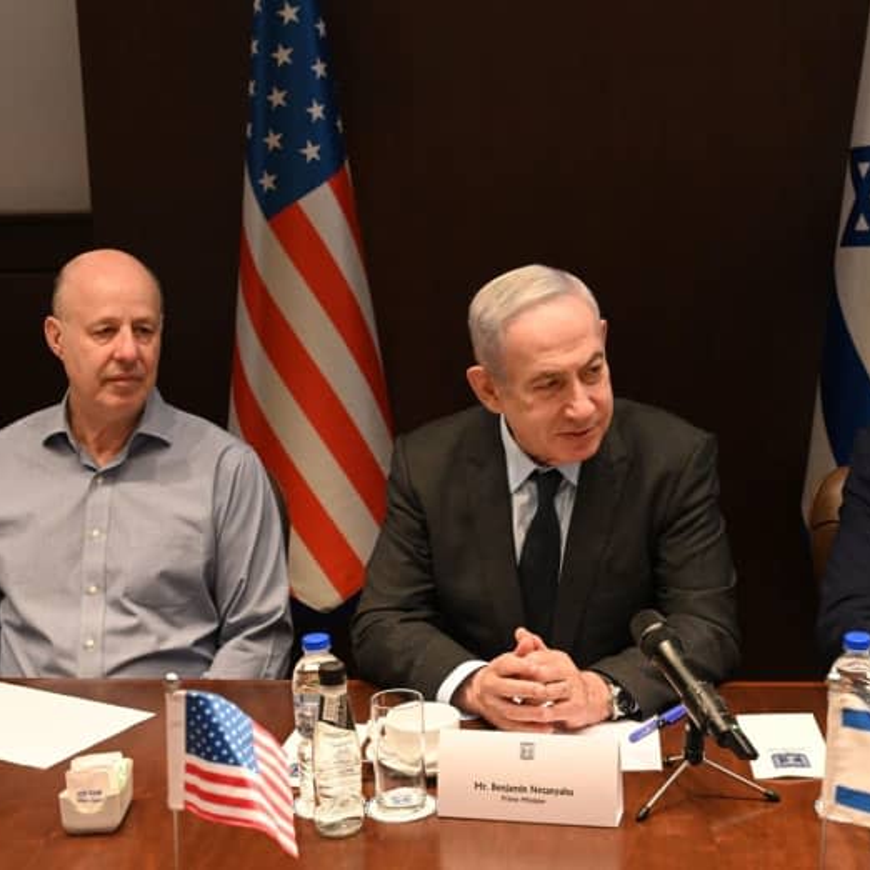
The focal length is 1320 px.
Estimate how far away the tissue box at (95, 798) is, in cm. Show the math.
Edge pixels: (95, 752), (95, 834)
Real size ≈ 11.3 cm
Apparent size = 834 - 752 = 82 px
Depth = focal length × real size / apparent size = 1320 × 11.3 / 82 = 181.9 cm
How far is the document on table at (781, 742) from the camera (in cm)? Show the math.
Edge pixels: (746, 736), (823, 736)
Real size ≈ 12.2 cm
Apparent size = 823 - 746 = 77 px
Depth = focal length × real size / apparent size = 1320 × 12.2 / 77 = 209.1 cm
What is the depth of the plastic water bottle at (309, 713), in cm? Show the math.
Edge pixels: (323, 632), (296, 812)
Real size ≈ 26.6 cm
Apparent size = √((323 - 296)² + (812 - 632)²) = 182 px
Depth = focal length × real size / apparent size = 1320 × 26.6 / 182 = 192.9 cm
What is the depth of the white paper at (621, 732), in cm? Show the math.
Edge pixels: (580, 732), (662, 769)
Real size ≈ 14.1 cm
Apparent size = √((662 - 580)² + (769 - 732)²) = 90 px
Depth = focal length × real size / apparent size = 1320 × 14.1 / 90 = 206.8 cm
